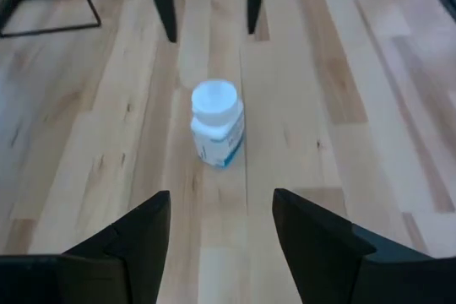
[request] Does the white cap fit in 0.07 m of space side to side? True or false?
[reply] True
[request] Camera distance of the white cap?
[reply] About 0.232 m
